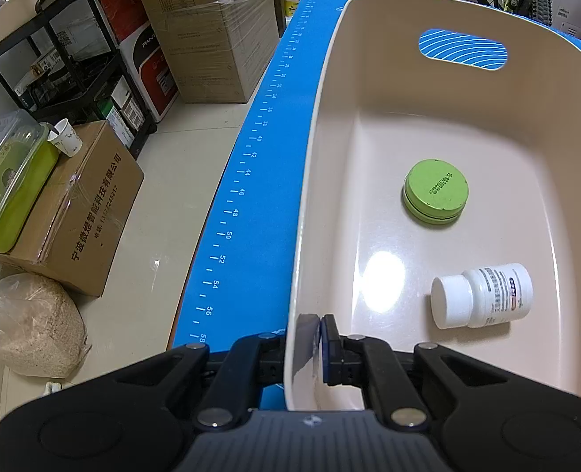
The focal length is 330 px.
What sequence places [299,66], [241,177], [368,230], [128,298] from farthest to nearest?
1. [128,298]
2. [299,66]
3. [241,177]
4. [368,230]

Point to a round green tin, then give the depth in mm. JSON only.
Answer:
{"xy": [435, 196], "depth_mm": 212}

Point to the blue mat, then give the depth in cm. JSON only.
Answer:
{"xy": [250, 201], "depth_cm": 25.6}

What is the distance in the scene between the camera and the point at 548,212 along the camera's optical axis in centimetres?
20.9

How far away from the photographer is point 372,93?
26.4 cm

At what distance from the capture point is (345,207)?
0.226 metres

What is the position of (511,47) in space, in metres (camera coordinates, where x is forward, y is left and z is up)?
(0.194, -0.181, 0.161)

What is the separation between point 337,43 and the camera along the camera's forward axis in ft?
0.529

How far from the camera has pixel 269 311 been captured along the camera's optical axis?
212 mm

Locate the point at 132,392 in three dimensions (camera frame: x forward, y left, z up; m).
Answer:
(0.063, 0.037, -0.035)

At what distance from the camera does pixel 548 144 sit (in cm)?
21.6

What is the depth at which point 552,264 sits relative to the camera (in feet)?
0.633

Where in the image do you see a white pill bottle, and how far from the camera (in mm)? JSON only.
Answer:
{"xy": [481, 295], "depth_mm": 165}

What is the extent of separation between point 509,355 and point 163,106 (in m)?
1.125

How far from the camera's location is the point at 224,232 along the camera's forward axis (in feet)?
0.804

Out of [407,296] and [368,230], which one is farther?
[368,230]

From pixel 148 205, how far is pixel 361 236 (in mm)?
765

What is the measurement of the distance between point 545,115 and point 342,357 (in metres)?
0.280

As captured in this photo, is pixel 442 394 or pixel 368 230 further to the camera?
pixel 368 230

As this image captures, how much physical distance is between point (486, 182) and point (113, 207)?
2.674 feet

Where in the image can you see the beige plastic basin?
(312, 201)

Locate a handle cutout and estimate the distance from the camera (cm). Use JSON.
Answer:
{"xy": [463, 50], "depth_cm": 33.1}
